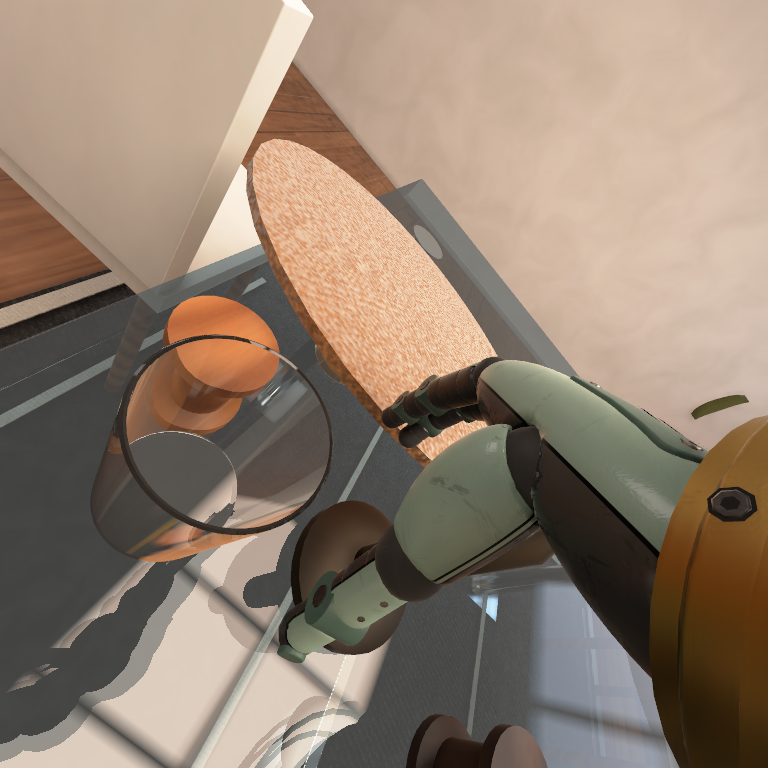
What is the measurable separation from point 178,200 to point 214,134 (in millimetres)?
105

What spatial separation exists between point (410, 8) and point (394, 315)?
9.960ft

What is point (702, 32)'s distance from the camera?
1.925 meters

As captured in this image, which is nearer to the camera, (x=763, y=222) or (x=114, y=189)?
(x=114, y=189)

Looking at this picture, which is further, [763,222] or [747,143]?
[763,222]

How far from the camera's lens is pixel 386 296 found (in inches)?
12.73

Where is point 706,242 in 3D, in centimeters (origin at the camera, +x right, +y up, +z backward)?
(215.9, 94.7, -239.7)

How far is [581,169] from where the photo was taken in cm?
241.2

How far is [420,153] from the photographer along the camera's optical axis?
2683 mm

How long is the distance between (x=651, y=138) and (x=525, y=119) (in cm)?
77.1

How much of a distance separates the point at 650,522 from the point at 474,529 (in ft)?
0.106

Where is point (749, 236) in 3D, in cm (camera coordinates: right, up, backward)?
(235.5, 95.0, -230.7)

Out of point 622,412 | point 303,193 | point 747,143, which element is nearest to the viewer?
point 622,412

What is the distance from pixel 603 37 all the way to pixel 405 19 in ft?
3.946

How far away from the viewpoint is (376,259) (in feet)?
1.176

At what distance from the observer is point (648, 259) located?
2.558 meters

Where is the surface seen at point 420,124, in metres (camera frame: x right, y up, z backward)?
(0.263, 1.873, -2.584)

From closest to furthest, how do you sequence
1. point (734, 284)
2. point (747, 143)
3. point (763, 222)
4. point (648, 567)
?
point (648, 567)
point (747, 143)
point (763, 222)
point (734, 284)

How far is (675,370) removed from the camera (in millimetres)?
2902

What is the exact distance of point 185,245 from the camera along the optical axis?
1.659 feet

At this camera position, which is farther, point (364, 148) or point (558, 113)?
point (364, 148)

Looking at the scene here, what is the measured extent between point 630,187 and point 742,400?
1902mm

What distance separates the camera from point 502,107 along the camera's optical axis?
93.58 inches
